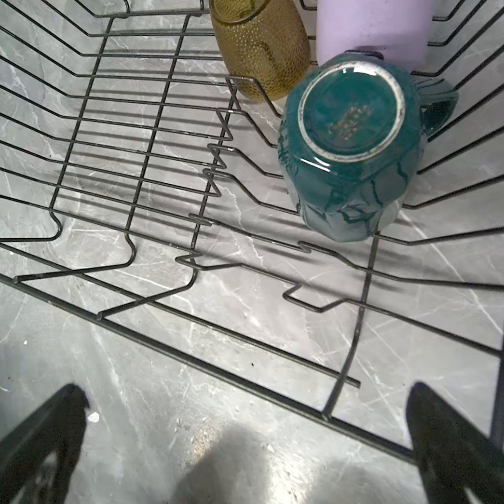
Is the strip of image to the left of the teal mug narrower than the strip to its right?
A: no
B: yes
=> A
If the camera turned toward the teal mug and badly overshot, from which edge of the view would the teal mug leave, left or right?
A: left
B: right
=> A
